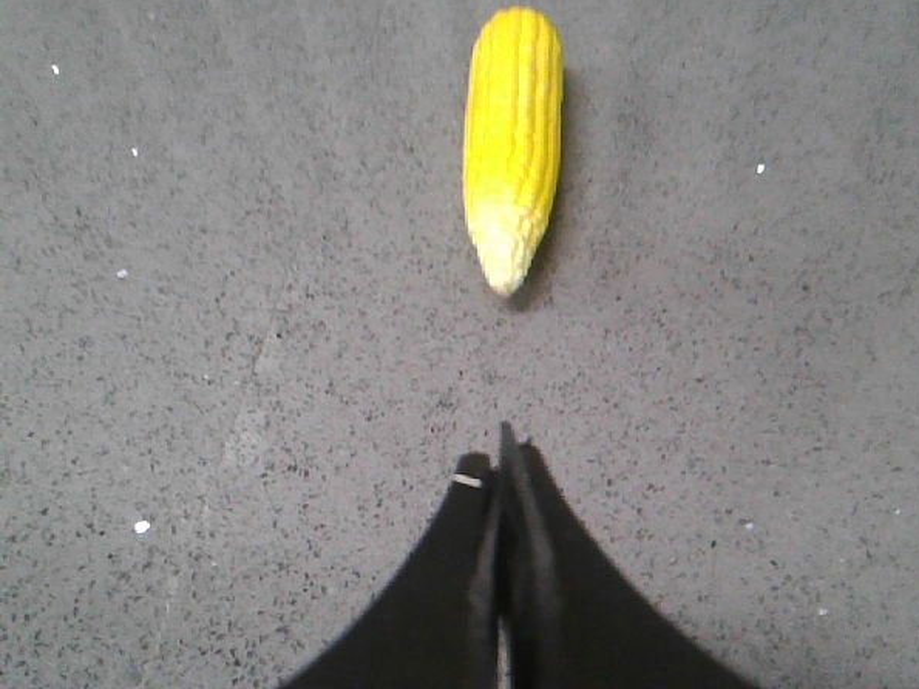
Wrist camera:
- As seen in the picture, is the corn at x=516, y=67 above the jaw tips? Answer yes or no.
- yes
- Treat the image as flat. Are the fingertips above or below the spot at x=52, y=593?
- above
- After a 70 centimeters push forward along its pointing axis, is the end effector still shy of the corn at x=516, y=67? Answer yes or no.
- no
